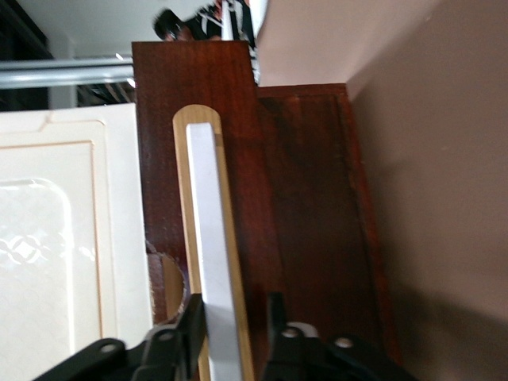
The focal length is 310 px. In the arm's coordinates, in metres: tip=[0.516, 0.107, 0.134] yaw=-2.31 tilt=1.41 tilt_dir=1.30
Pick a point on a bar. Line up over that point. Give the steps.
Bar: at (210, 222)
Where the gripper would land: (253, 290)
Gap right in the picture ≈ -0.009 m
Gap up in the picture ≈ 0.043 m
Picture right, in the arm's axes = (cos(yaw), sin(yaw)) = (cos(-2.31), sin(-2.31)) = (-0.674, -0.739)
Picture up, in the arm's axes = (-sin(yaw), cos(yaw)) = (0.739, -0.674)
Move = gap right × picture right + gap up × picture up = -0.009 × (-0.674, -0.739) + 0.043 × (0.739, -0.674) = (0.038, -0.022) m
New position = tip + move = (0.516, 0.107) + (0.038, -0.022) = (0.554, 0.085) m
Distance to move = √(0.038² + (-0.022)²) = 0.044 m
Already lined up (within 0.02 m)? 0.044 ≥ 0.02, so no
